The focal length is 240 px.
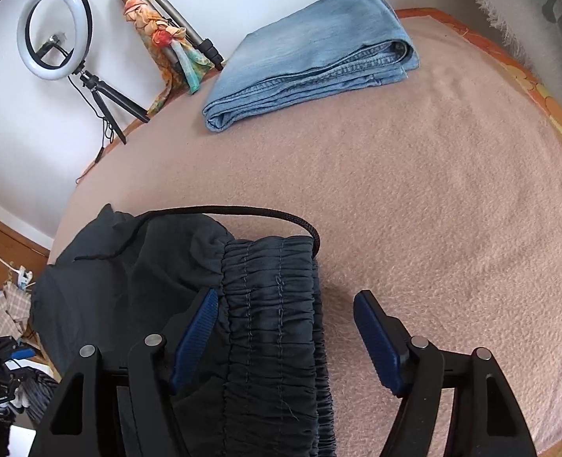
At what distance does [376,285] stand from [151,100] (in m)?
0.64

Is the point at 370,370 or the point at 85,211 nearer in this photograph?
the point at 370,370

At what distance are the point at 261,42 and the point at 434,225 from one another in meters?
0.34

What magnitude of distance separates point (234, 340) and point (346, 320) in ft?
0.20

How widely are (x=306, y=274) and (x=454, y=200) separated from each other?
0.10 m

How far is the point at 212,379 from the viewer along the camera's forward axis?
103 mm

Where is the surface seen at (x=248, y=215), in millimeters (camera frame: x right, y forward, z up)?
(-25, 185, 10)

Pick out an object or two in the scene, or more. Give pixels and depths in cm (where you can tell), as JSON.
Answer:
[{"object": "scarf", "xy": [162, 33]}, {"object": "tripod", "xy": [55, 30]}, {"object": "black drawstring", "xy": [264, 214], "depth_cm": 17.8}]

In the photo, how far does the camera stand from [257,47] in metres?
0.28

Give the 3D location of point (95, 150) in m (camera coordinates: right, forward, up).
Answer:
(-0.622, 0.607, 0.262)

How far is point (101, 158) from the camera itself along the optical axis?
54.8 cm

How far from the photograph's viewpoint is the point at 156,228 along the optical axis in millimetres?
149

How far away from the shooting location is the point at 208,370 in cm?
10.6

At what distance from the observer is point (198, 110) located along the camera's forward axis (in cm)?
32.1

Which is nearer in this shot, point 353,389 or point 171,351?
point 171,351

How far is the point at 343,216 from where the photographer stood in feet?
0.49

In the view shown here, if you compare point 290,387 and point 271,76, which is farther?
point 271,76

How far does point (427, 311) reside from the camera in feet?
0.34
